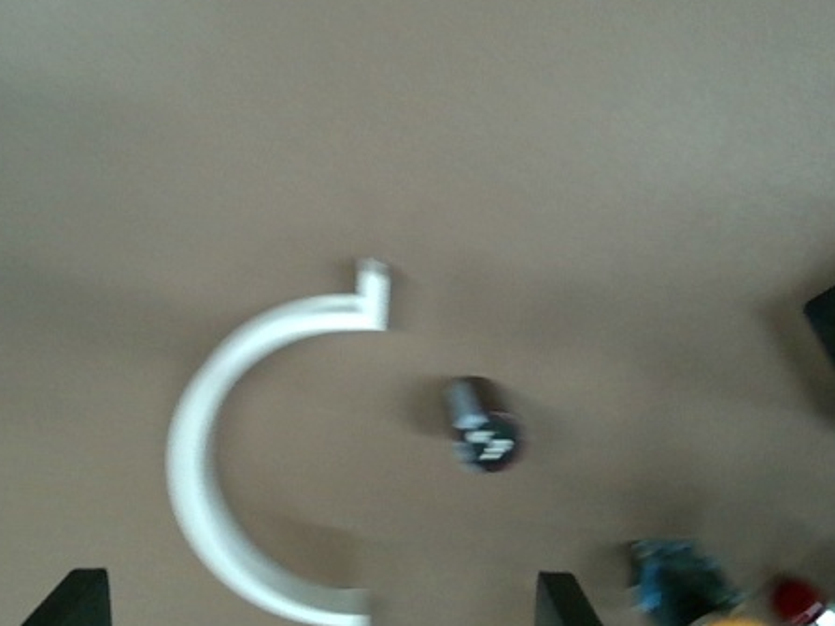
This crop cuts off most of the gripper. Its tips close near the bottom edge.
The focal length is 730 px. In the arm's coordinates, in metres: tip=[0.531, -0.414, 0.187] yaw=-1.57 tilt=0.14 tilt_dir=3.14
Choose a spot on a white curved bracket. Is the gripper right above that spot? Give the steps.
White curved bracket: pixel (210, 527)
Going straight down, the gripper lands at: (346, 376)
Gap right in the picture ≈ -0.065 m
Gap up in the picture ≈ -0.064 m
Picture right, in the arm's axes = (cos(yaw), sin(yaw)) = (cos(-1.57), sin(-1.57)) = (0.001, -1.000)
Picture up, in the arm's axes = (-sin(yaw), cos(yaw)) = (1.000, 0.001)
Move = gap right · picture right + gap up · picture up = -0.065 · (0.001, -1.000) + (-0.064) · (1.000, 0.001) = (-0.064, 0.065) m
New position = tip + move = (0.531, -0.414) + (-0.064, 0.065) = (0.467, -0.349) m
Length of the move = √((-0.064)² + 0.065²) = 0.091 m
Lined up (within 0.02 m)? 0.091 ≥ 0.02, so no
